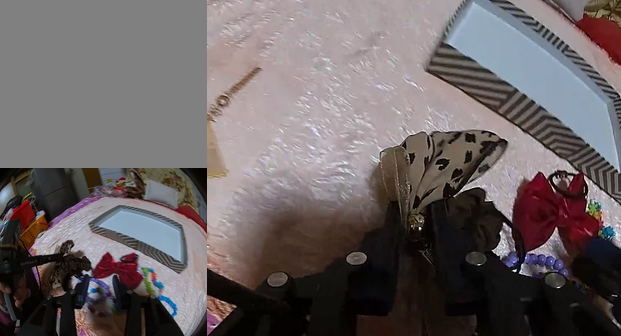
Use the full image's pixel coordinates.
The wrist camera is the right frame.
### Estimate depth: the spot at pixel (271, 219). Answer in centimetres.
Estimated at 13.6 centimetres.

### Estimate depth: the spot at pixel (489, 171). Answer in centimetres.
Estimated at 20.9 centimetres.

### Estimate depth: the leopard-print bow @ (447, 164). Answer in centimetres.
Estimated at 12.3 centimetres.

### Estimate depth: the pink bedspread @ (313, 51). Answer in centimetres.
Estimated at 19.7 centimetres.

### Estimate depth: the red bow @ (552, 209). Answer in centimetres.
Estimated at 19.7 centimetres.

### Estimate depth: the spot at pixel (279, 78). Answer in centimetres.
Estimated at 17.4 centimetres.

